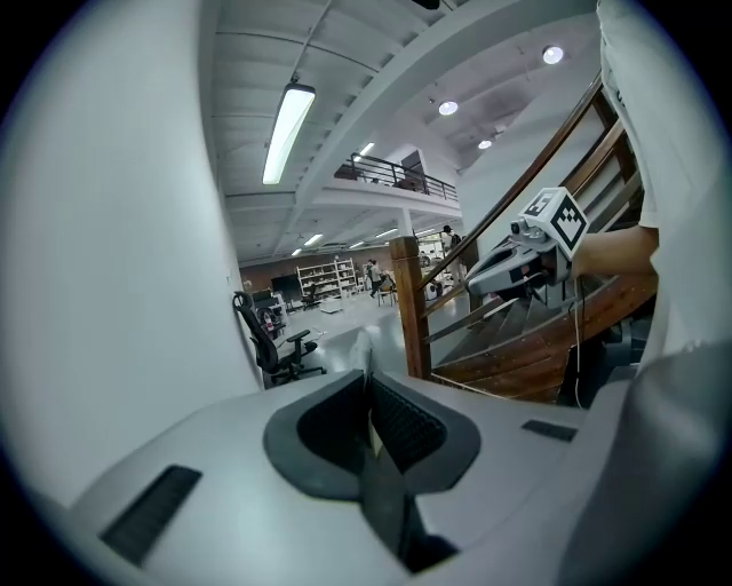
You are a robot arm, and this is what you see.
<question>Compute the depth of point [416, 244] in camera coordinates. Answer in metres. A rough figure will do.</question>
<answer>1.2</answer>
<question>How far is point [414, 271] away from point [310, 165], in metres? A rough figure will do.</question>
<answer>1.9</answer>
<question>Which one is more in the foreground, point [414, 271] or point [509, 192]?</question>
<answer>point [509, 192]</answer>
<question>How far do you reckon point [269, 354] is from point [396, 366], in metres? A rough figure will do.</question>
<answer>1.3</answer>
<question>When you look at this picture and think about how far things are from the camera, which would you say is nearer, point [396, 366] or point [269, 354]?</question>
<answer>point [269, 354]</answer>
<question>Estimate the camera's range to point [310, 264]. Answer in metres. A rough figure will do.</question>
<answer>5.8</answer>
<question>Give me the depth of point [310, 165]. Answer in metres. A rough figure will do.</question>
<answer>1.9</answer>
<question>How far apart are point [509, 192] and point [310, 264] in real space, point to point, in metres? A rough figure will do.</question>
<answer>5.8</answer>
